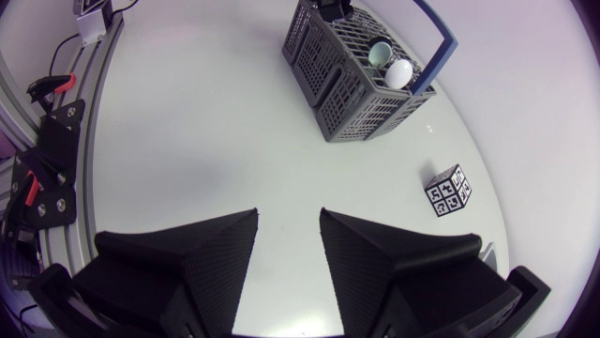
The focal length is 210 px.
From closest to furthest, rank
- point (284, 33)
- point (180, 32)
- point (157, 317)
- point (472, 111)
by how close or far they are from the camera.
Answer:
point (157, 317), point (180, 32), point (284, 33), point (472, 111)

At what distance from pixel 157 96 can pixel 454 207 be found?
0.489 m

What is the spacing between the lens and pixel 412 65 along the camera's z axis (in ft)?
0.851

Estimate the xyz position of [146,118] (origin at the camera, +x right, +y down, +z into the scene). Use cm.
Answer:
(-19.0, -5.2, 23.1)

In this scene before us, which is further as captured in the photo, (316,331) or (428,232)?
(428,232)

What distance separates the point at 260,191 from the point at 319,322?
0.170 metres

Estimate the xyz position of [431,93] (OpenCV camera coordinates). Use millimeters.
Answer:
(193, -89, 238)

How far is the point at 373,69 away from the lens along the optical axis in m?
0.208

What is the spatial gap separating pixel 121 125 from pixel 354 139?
1.083 ft

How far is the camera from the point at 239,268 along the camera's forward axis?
10.0cm

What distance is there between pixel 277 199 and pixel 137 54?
1.127ft

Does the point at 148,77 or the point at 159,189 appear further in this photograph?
the point at 148,77

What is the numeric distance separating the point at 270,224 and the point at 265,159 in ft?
0.260

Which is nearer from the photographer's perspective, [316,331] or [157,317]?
[157,317]

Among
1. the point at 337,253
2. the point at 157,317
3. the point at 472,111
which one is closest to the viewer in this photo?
the point at 157,317

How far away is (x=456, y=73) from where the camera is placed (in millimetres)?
502

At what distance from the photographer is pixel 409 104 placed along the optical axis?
0.236 metres

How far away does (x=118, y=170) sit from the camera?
19.2 cm

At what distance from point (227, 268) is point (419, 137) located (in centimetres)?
42.5

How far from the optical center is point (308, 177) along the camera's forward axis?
0.865 ft

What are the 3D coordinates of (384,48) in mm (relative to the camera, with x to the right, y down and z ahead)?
(100, -118, 192)

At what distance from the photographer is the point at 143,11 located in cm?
32.8

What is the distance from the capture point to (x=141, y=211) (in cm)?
18.4
